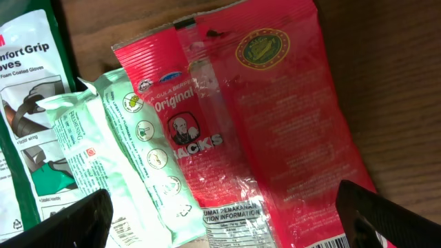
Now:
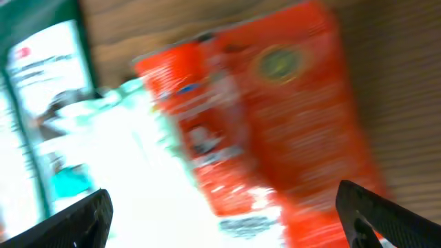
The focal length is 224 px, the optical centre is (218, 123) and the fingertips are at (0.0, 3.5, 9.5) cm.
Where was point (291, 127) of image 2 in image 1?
[274, 113]
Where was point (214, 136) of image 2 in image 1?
[196, 125]
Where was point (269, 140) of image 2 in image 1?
[253, 127]
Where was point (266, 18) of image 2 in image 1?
[249, 1]
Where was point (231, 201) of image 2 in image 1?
[214, 192]
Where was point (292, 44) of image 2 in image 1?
[276, 28]
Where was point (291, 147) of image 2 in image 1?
[276, 134]
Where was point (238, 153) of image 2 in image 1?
[221, 142]
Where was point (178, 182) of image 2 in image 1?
[160, 175]
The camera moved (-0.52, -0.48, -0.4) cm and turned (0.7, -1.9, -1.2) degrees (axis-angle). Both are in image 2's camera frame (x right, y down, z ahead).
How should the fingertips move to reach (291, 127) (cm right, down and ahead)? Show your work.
Same point in image 1: (274, 113)
Lens distortion: small
Corrected for the turn = (274, 113) rotated by (-0.7, 1.9, 1.2) degrees = (282, 117)
Parallax in y = 117 − 127 = -10 px
Pixels from centre = 117 − 123 = -6 px
Depth = (focal length × move down − pixels from centre × move ahead) / parallax = (224 × (-0.48) − (-6) × (-0.4)) / (-10) = (-107.52 − 2.4) / (-10) = -109.92 / (-10) = 11.0 cm
Right of the camera = (x − centre x) × depth / focal length = (291 − 218) × 11.0 / 224 = 3.6 cm
Down from the camera = (y − centre y) × depth / focal length = (127 − 123) × 11.0 / 224 = 0.2 cm
Offset = (right, down, depth) − fingertips = (3.6, 0.2, 11.0) − (0.0, 3.5, 9.5) = (3.6, -3.3, 1.5) cm
Between the fingers? no
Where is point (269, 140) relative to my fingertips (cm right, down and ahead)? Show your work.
Same point in image 1: (253, 127)
Lens distortion: small
Corrected for the turn = (253, 127) rotated by (-0.7, 1.9, 1.2) degrees = (261, 131)
Parallax in y = 131 − 140 = -9 px, too small to triangulate
Depth by eye ≈ 12.0 cm
Right of the camera = (x − centre x) × depth / focal length = (269 − 218) × 12.0 / 224 = 2.7 cm
Down from the camera = (y − centre y) × depth / focal length = (140 − 123) × 12.0 / 224 = 0.9 cm
Offset = (right, down, depth) − fingertips = (2.7, 0.9, 12.0) − (0.0, 3.5, 9.5) = (2.7, -2.6, 2.5) cm
Between the fingers? no
